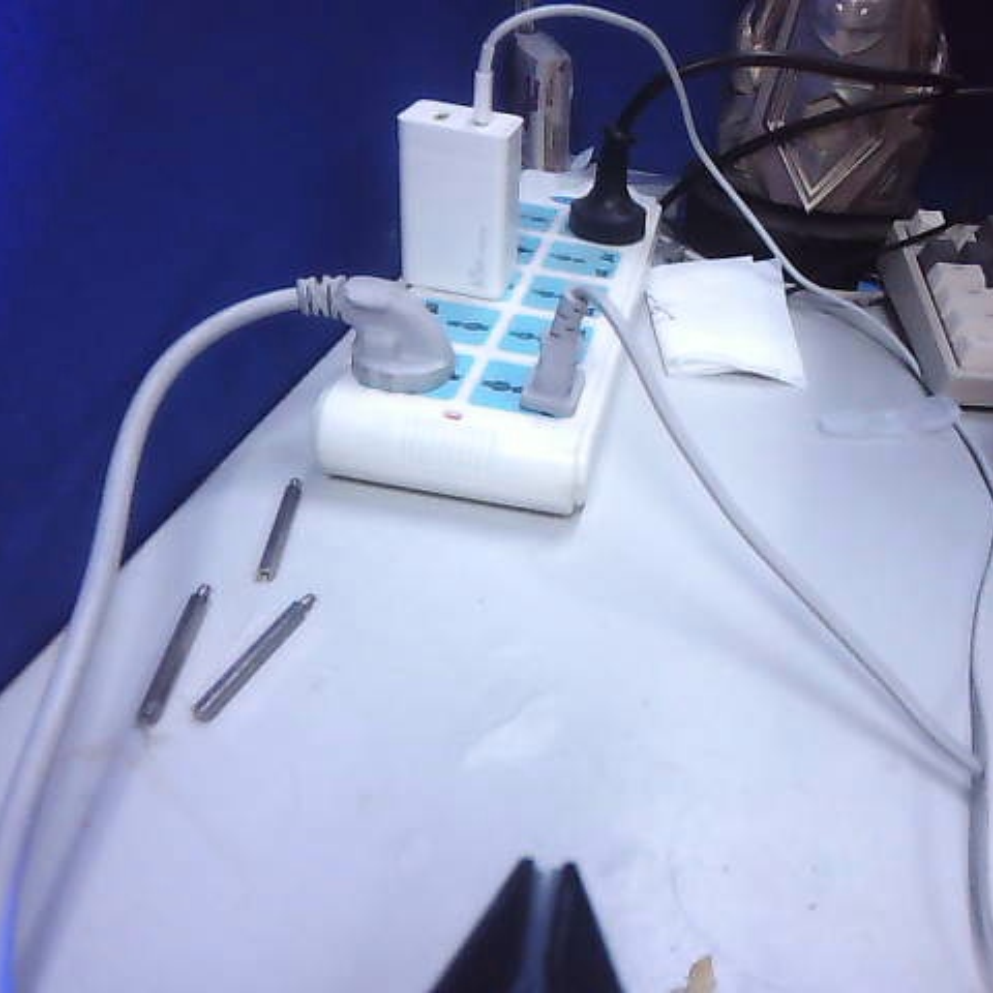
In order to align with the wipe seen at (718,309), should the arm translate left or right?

Right.

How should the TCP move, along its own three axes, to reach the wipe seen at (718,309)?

Right 46 mm; down 66 mm; forward 397 mm.

